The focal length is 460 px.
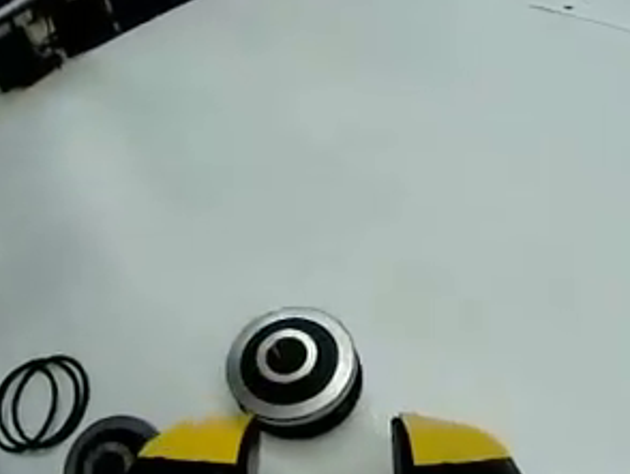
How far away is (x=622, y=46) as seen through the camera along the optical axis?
282mm

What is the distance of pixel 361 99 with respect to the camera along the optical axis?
0.909ft

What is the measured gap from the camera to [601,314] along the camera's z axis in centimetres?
14.2

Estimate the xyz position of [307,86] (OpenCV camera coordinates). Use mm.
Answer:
(-5, -104, 304)

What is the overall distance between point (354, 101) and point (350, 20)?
6.35 inches

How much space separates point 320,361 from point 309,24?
358 millimetres

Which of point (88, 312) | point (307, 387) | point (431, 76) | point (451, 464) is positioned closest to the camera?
point (451, 464)

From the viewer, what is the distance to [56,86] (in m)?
0.439

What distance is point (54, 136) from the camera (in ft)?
1.114

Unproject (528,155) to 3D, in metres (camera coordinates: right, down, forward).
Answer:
(0.108, -0.040, 0.211)

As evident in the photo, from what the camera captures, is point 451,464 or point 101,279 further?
point 101,279

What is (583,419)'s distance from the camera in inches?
4.65

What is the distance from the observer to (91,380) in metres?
0.163

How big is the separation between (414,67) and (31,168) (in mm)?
302

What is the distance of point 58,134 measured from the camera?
34.0 centimetres

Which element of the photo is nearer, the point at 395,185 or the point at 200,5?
the point at 395,185

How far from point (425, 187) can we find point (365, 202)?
0.029 metres

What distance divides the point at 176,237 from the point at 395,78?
17.8 centimetres

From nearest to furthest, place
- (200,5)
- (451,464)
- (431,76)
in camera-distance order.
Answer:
(451,464), (431,76), (200,5)

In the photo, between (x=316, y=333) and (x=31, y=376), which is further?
(x=31, y=376)

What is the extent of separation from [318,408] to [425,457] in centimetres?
4.8

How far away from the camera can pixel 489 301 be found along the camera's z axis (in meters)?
0.158

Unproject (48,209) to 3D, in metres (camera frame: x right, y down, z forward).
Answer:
(-0.173, -0.016, 0.259)
